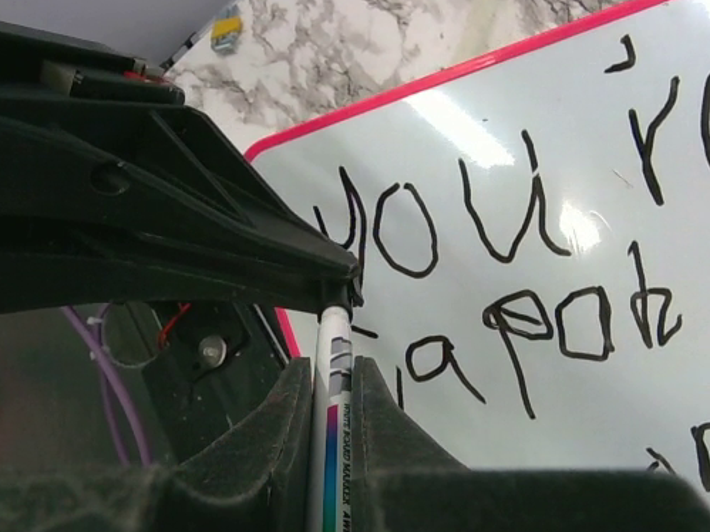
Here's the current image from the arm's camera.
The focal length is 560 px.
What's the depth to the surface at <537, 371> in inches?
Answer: 10.7 inches
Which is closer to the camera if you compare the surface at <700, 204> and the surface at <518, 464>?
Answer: the surface at <700, 204>
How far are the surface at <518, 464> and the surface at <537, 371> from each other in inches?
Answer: 2.1 inches
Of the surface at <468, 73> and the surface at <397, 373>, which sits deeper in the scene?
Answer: the surface at <397, 373>
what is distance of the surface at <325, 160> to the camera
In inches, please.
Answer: 11.1 inches
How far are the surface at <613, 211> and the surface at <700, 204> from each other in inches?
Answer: 1.3 inches
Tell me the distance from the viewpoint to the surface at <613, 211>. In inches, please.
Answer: 9.7 inches
